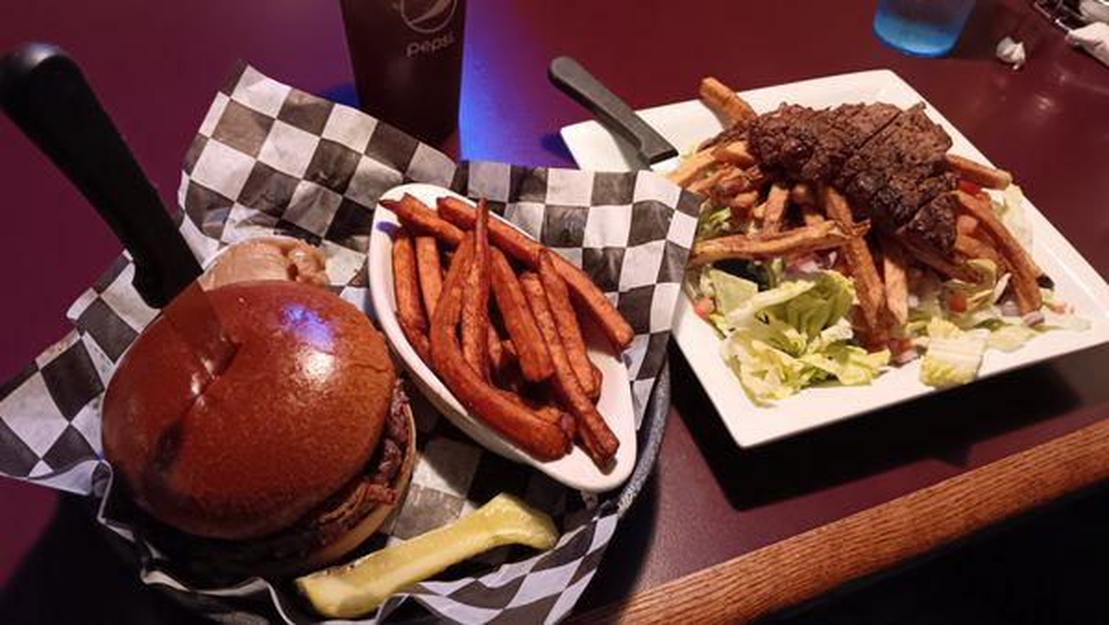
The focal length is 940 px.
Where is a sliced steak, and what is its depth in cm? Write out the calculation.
Location: (864, 161)
Edges: (727, 130), (952, 208)
Size in the image = √((952 − 727)² + (208 − 130)²) = 238 px
Physical size ≈ 12.3 cm
Distance from the camera = focal length × physical size ÷ size in the image = 940 × 12.3 ÷ 238 = 48.6 cm
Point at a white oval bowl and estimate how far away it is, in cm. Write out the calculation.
Location: (455, 411)
Edges: (370, 252), (625, 477)
Size in the image = √((625 − 370)² + (477 − 252)²) = 340 px
Physical size ≈ 14.9 cm
Distance from the camera = focal length × physical size ÷ size in the image = 940 × 14.9 ÷ 340 = 41.2 cm
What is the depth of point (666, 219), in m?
0.471
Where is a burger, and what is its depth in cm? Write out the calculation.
Location: (261, 431)
Edges: (124, 487), (394, 376)
Size in the image = √((394 − 124)² + (487 − 376)²) = 292 px
Physical size ≈ 11.5 cm
Distance from the camera = focal length × physical size ÷ size in the image = 940 × 11.5 ÷ 292 = 37.0 cm
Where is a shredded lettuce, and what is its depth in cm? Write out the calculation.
Location: (821, 333)
Edges: (706, 318), (1087, 322)
Size in the image = √((1087 − 706)² + (322 − 318)²) = 381 px
Physical size ≈ 19.3 cm
Distance from the camera = focal length × physical size ÷ size in the image = 940 × 19.3 ÷ 381 = 47.6 cm
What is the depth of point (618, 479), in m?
0.389
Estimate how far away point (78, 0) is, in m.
0.621
